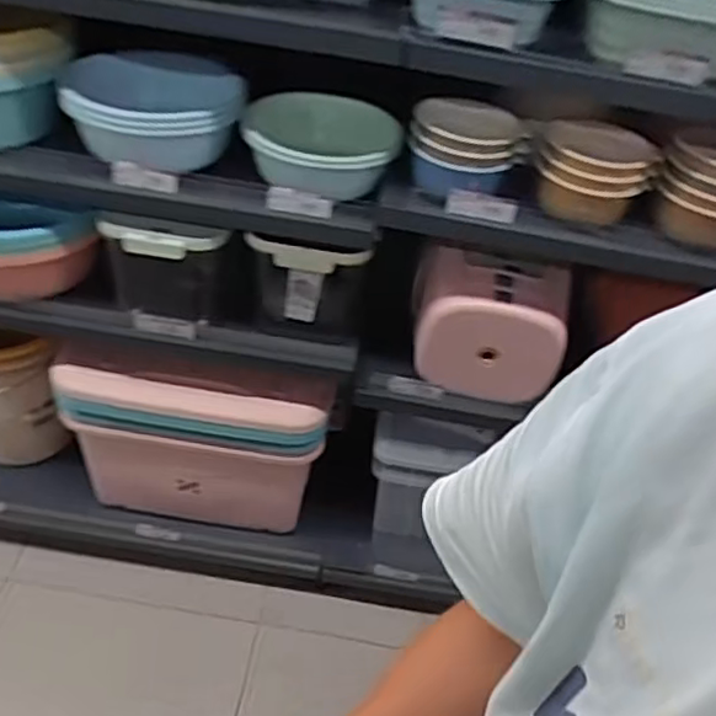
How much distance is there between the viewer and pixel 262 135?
3.790 feet

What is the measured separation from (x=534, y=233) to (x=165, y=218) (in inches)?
23.90

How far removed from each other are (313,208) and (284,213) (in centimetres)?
4.7

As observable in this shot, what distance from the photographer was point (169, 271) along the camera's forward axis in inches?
58.69

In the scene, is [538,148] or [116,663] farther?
[116,663]

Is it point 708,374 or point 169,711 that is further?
point 169,711

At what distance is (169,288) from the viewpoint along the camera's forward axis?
1537 mm

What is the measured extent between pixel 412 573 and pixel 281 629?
34.1cm

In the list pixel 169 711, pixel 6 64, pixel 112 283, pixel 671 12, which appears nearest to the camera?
pixel 671 12

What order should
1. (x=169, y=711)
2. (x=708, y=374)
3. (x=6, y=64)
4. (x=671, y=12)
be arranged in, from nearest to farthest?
(x=708, y=374) → (x=671, y=12) → (x=6, y=64) → (x=169, y=711)

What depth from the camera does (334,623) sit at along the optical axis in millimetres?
1814

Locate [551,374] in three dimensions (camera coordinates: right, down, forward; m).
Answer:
(0.364, 0.031, 1.418)

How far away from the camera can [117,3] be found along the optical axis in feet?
3.448

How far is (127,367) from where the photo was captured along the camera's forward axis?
1521 millimetres

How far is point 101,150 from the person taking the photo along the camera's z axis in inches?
47.44

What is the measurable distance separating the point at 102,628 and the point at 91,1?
134.4 centimetres

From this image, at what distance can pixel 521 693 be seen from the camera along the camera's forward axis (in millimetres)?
361

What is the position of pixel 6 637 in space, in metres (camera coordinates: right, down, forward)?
(-0.800, 0.637, 1.718)

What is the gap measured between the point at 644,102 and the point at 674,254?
0.250 meters

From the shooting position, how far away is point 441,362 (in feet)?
4.531

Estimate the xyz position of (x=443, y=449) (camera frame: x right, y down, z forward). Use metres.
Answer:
(0.178, 0.191, 1.570)

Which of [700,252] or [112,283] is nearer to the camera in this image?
[700,252]

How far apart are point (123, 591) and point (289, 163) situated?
3.873ft
